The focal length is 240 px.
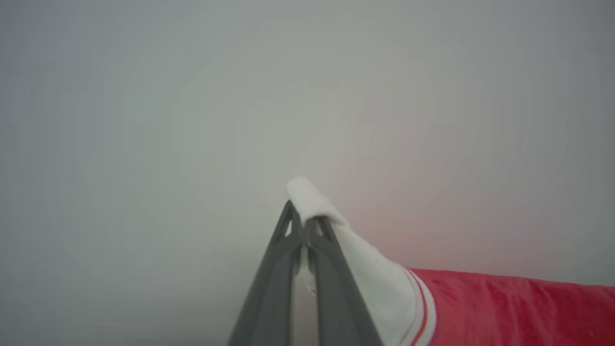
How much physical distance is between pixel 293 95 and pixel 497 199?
9.85 inches

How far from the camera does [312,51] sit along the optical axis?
0.802 ft

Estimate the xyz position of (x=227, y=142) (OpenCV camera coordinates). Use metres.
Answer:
(-0.082, -0.025, 0.247)

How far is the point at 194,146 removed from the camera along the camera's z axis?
24.4 centimetres

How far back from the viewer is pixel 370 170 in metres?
0.253

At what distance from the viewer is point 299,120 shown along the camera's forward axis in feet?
0.819

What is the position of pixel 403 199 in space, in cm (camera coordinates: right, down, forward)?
(10.3, 3.6, 25.2)

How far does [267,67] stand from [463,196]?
0.821 ft

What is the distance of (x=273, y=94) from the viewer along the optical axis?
0.247 m

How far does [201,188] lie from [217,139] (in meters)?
0.053

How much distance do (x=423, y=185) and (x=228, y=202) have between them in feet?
0.680

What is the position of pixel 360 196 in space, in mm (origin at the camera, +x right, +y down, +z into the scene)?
(57, 32, 252)

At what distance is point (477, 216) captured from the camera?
10.10 inches

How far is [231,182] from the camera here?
246mm

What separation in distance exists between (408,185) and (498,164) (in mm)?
104

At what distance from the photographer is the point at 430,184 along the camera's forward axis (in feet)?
0.828

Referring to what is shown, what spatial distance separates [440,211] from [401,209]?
0.142 ft

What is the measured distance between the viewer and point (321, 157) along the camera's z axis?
252 millimetres
